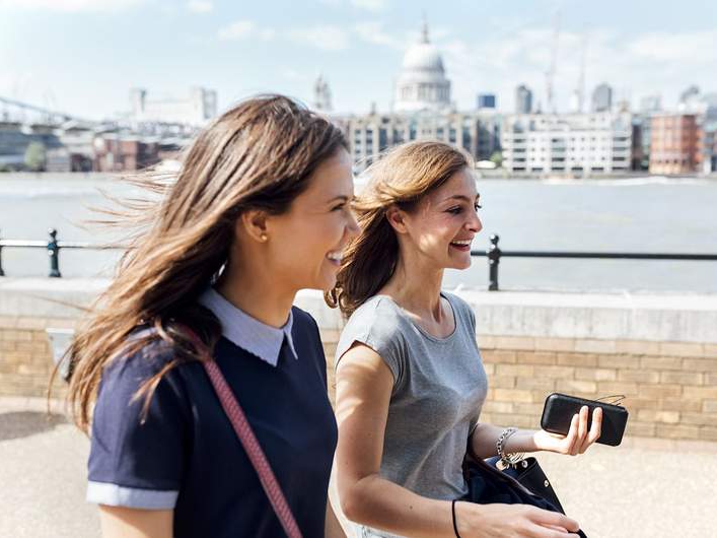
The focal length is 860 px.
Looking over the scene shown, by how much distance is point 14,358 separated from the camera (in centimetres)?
664

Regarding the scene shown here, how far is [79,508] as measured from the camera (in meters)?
4.74

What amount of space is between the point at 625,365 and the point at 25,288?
4403 millimetres

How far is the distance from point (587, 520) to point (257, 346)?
3715 mm

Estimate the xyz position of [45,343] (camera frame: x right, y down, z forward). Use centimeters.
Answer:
(-238, 57, 655)

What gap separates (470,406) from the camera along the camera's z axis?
2.11 m

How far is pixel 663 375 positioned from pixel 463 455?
363 centimetres

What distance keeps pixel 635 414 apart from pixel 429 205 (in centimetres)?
377

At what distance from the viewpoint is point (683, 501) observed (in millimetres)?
4788

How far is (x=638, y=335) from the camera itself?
5.42 metres

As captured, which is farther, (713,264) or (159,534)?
(713,264)

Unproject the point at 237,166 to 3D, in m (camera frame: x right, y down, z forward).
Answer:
(-0.19, -0.16, 1.35)

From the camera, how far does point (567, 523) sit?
1747 mm

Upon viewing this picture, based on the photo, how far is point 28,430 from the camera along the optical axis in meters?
6.11

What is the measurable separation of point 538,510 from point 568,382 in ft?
12.9

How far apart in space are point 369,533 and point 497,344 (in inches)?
147

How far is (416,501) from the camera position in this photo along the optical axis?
6.08 ft

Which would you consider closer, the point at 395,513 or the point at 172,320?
the point at 172,320

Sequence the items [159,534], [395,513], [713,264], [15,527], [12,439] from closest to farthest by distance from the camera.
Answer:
[159,534]
[395,513]
[15,527]
[12,439]
[713,264]

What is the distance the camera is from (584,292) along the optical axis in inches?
238

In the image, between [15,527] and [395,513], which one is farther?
[15,527]

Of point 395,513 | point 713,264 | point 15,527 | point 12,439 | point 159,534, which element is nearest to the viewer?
point 159,534

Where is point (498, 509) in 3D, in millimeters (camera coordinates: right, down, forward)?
(295, 505, 1798)
